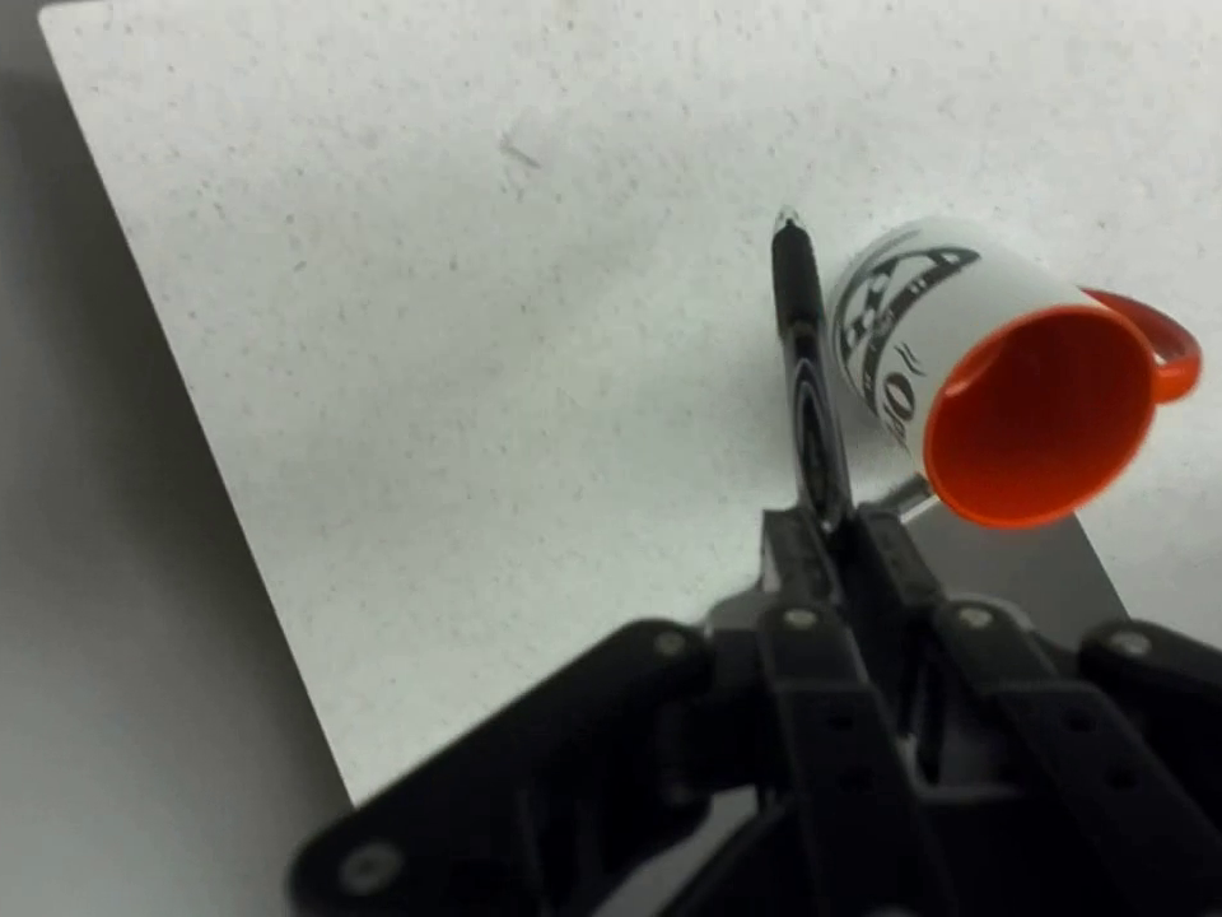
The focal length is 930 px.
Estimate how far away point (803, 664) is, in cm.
11.7
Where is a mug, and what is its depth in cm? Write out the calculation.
Position in the image: (1012, 367)
Opposite edges: (866, 248), (1124, 466)
Size in the image = sqrt((1124 - 866)^2 + (466 - 248)^2) = 338 px
True size: about 12.5 cm
Distance from the camera = focal length * true size / size in the image = 930 * 12.5 / 338 = 34.4 cm
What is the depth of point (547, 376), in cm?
37.8
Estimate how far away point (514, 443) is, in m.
0.391
